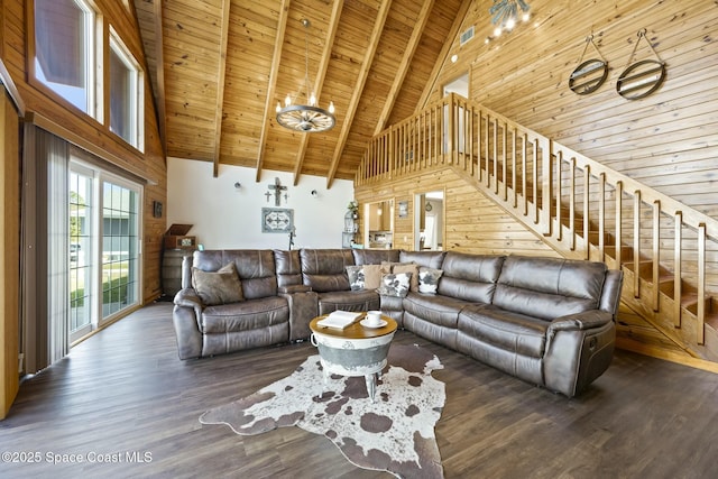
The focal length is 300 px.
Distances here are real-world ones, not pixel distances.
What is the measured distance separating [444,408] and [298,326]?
6.03ft

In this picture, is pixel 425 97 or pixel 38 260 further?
pixel 425 97

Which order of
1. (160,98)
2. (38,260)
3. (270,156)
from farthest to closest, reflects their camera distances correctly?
(270,156), (160,98), (38,260)

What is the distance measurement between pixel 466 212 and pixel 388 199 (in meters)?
2.44

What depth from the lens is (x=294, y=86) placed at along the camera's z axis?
246 inches

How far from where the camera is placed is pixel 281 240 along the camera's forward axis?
7746 mm

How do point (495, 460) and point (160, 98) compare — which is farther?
point (160, 98)

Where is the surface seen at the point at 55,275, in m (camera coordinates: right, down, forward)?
(-2.75, 0.33, 2.74)

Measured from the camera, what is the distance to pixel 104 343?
11.0 feet

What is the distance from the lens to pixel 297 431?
6.11 ft

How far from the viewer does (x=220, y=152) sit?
6.80m

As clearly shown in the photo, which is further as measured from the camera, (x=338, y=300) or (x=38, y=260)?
(x=338, y=300)

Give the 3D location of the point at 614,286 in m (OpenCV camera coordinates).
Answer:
(2.21, 0.41, 2.62)

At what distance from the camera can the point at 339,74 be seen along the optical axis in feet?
20.8

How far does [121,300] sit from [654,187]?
7532 mm

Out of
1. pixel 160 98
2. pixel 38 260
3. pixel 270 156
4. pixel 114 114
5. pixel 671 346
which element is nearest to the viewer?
pixel 38 260

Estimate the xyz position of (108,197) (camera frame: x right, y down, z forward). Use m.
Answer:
(-3.42, -0.57, 4.12)

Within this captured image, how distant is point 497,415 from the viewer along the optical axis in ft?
6.79

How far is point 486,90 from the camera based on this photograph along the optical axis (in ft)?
20.5

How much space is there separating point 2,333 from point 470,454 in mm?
3015

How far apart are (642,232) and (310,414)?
4585 mm

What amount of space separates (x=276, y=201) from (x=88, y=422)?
6.11 meters

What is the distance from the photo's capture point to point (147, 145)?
515 cm
